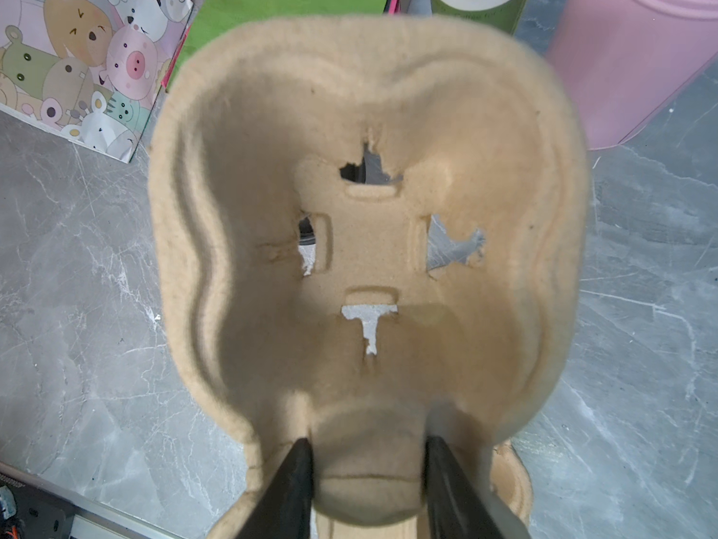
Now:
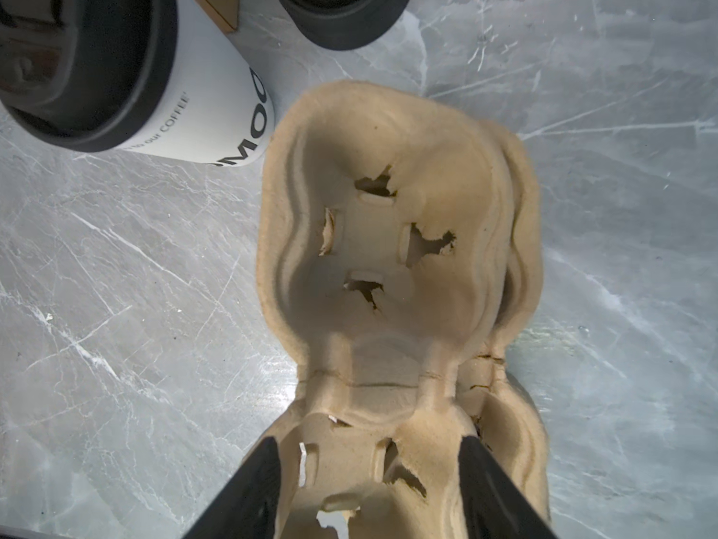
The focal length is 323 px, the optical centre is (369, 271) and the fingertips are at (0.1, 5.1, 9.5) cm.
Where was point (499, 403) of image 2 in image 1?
[503, 462]
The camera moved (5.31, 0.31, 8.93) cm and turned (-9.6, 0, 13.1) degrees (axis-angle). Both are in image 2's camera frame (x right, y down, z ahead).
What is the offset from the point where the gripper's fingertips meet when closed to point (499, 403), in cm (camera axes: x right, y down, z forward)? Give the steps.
Same point in image 1: (503, 462)
Lens distortion: small, but non-square pixels can throw off triangulation
Estimated depth ~ 14.9 cm
Right of the camera ~ 6.0 cm
Down from the camera ~ 5.7 cm
Offset = (right, down, depth) - fingertips = (6.0, 5.7, 14.9) - (0.1, 5.1, 9.5) = (5.9, 0.6, 5.4) cm
Between the fingers? no
